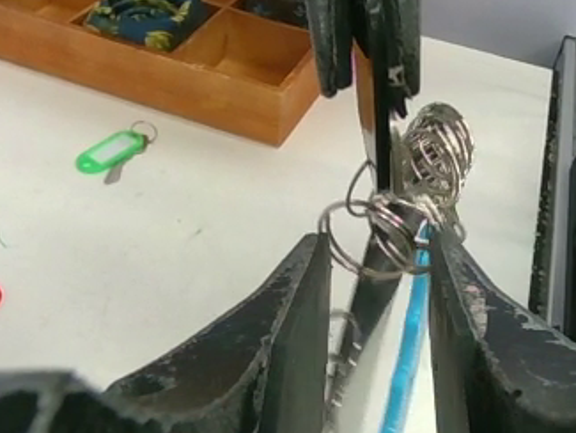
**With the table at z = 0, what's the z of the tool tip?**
Approx. 209 millimeters

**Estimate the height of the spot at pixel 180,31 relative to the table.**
Approx. 57 millimeters

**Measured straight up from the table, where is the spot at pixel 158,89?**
Approx. 21 millimeters

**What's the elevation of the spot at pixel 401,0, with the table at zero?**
Approx. 270 millimeters

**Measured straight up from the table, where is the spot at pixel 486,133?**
Approx. 0 millimeters

